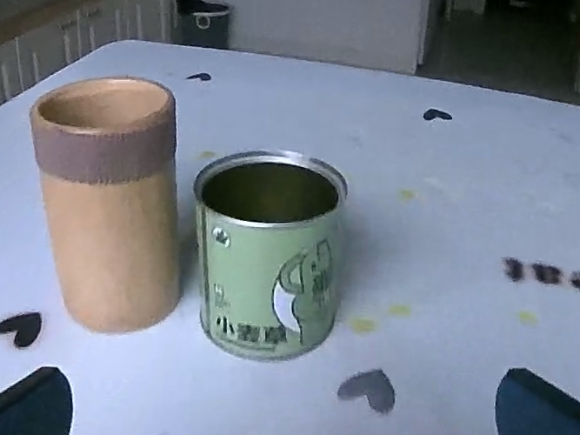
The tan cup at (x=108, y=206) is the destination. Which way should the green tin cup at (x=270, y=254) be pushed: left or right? left
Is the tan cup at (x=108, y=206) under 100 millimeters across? yes
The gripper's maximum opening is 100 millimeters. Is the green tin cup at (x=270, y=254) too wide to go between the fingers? no
